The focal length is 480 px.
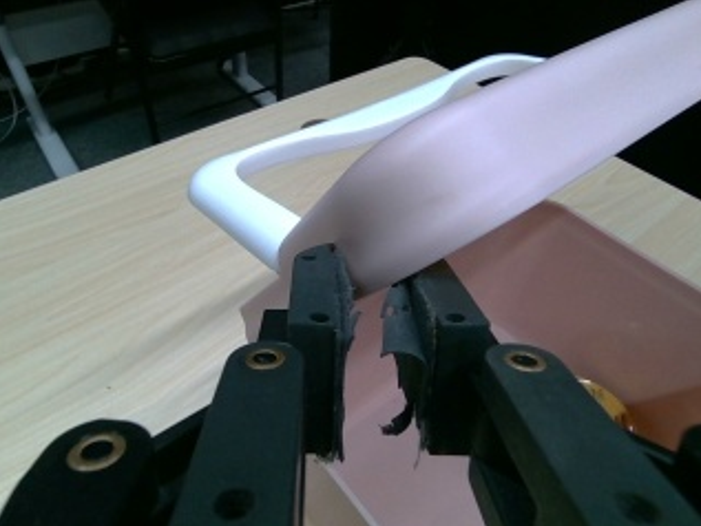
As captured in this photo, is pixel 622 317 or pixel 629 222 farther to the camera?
pixel 629 222

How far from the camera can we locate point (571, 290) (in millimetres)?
328

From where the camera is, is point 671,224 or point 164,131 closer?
point 671,224

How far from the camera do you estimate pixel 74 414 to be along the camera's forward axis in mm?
319

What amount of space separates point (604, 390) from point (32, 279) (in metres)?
0.455

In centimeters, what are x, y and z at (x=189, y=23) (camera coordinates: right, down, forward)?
(-42.9, -63.6, 124.6)

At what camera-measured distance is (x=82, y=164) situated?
4.873ft

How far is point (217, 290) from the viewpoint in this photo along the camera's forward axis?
15.78 inches

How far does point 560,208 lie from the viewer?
0.302 m

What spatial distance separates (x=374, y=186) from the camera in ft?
0.301

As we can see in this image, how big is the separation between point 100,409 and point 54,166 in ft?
4.593

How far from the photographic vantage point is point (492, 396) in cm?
6.9

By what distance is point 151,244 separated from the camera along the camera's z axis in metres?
0.432

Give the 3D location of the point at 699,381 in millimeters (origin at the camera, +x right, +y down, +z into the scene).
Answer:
(199, 68, 283)

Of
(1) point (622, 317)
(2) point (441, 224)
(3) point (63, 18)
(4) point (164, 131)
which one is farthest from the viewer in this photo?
(4) point (164, 131)

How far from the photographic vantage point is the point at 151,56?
1162 millimetres

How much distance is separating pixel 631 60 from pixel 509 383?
0.082 metres

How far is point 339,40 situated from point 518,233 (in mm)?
1520

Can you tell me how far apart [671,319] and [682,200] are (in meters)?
0.311

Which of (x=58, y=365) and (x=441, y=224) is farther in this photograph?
(x=58, y=365)

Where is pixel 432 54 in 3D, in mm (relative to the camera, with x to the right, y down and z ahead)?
(254, -654, 1513)

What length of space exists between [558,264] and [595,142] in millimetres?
247

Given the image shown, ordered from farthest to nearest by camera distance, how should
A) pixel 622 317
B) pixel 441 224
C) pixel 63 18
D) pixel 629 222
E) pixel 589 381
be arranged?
pixel 63 18, pixel 629 222, pixel 589 381, pixel 622 317, pixel 441 224
